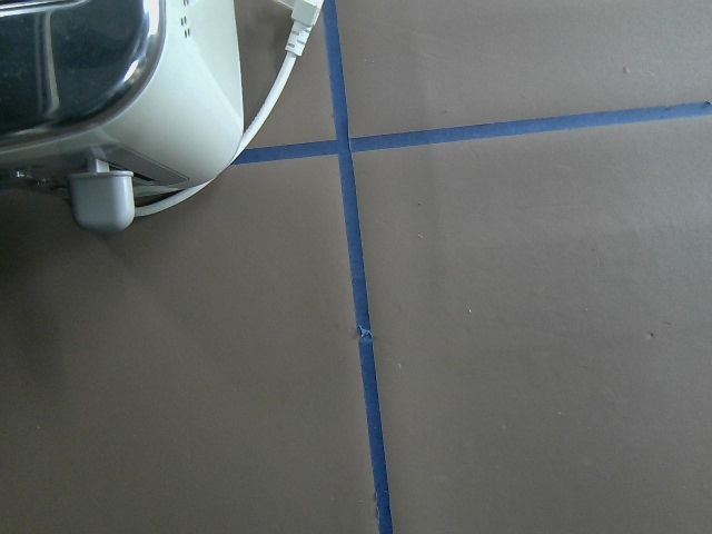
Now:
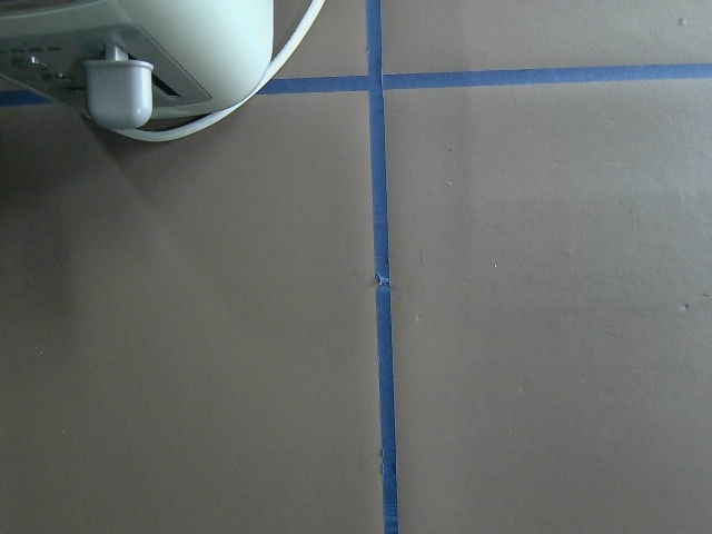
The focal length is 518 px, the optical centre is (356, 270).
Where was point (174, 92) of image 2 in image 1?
[151, 179]
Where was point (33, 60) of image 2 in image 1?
[19, 174]
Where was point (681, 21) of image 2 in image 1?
[624, 70]
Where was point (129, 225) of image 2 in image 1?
[116, 297]
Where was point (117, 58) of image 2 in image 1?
[99, 170]
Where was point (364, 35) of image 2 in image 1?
[329, 101]
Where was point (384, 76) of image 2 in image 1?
[351, 139]
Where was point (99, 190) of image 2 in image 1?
[85, 266]
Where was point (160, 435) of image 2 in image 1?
[160, 498]
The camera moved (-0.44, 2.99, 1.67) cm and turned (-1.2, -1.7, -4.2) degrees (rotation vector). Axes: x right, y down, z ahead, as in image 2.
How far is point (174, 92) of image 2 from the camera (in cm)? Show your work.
In image 1: (151, 179)
Lens distortion: small
With the camera's turn undone = (151, 179) rotated by (1.2, 1.7, 4.2) degrees = (175, 155)
Shift in y = 155 - 92 = 63 px
Pixels from centre = 155 - 270 = -115 px
Depth = (focal length * move down - pixels from centre * move ahead) / shift = (518 * 2.99 - (-115) * 1.67) / 63 = (1548.82 - (-192.05)) / 63 = 1740.87 / 63 = 27.6 cm
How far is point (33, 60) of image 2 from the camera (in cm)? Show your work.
In image 1: (19, 174)
Lens distortion: small
With the camera's turn undone = (19, 174) rotated by (1.2, 1.7, 4.2) degrees = (47, 141)
Shift in y = 141 - 60 = 81 px
Pixels from centre = 141 - 270 = -129 px
Depth = (focal length * move down - pixels from centre * move ahead) / shift = (518 * 2.99 - (-129) * 1.67) / 81 = (1548.82 - (-215.43)) / 81 = 1764.25 / 81 = 21.8 cm
